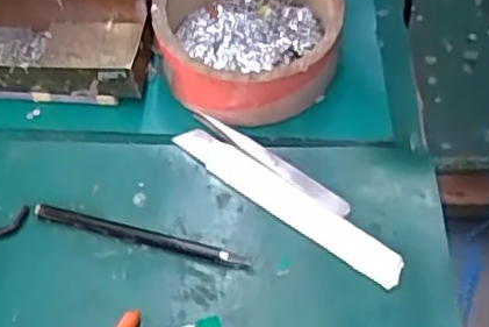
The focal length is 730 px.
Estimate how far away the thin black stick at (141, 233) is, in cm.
44.2
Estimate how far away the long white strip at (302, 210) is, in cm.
44.9
